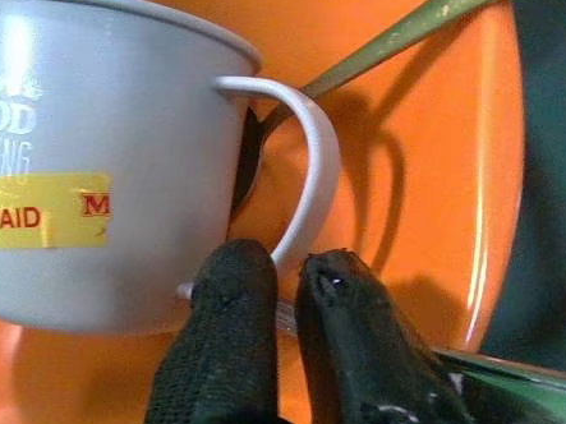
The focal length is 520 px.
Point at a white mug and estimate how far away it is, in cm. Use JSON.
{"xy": [106, 102], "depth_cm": 11.3}
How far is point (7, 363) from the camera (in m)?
0.179
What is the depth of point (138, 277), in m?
0.121
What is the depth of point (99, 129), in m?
0.113
